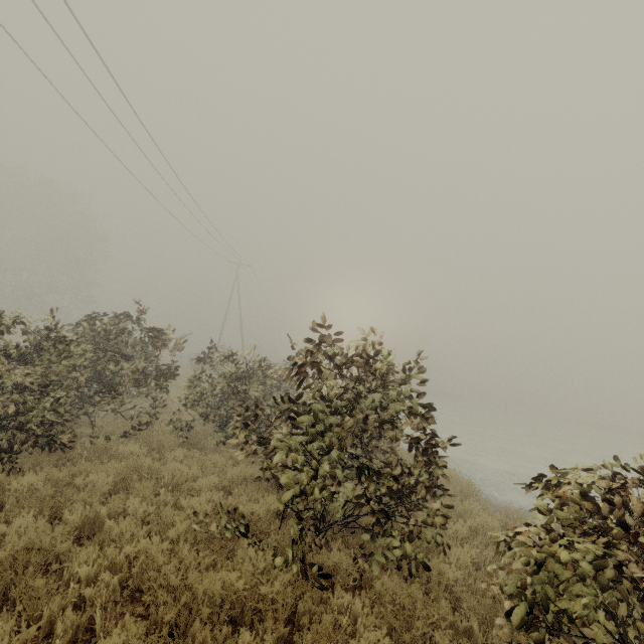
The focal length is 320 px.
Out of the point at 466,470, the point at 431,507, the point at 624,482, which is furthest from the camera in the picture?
the point at 466,470

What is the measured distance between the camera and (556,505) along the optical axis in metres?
3.54

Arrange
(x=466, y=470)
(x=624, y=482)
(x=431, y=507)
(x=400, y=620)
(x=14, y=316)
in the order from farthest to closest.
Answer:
1. (x=466, y=470)
2. (x=14, y=316)
3. (x=431, y=507)
4. (x=400, y=620)
5. (x=624, y=482)

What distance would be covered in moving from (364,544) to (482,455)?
49.6 feet

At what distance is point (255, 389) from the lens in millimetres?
9016

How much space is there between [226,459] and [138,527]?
12.0 feet

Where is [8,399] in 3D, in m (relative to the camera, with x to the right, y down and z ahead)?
(-5.71, 1.42, 5.86)

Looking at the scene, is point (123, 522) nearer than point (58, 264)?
Yes

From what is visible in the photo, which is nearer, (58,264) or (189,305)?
(58,264)

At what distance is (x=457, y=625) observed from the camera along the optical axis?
4.21 m

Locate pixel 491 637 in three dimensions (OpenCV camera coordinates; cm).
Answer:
(214, 399, 407)

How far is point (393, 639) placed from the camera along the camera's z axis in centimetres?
367

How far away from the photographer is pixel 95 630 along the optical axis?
3.52m

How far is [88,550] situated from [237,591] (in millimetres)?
2107

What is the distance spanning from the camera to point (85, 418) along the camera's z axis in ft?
32.5

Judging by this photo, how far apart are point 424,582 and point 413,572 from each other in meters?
1.11

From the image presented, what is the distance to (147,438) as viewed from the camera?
343 inches

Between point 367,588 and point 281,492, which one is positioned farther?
point 281,492

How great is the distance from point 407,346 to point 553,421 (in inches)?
1152

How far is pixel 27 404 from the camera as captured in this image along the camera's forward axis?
5.68m
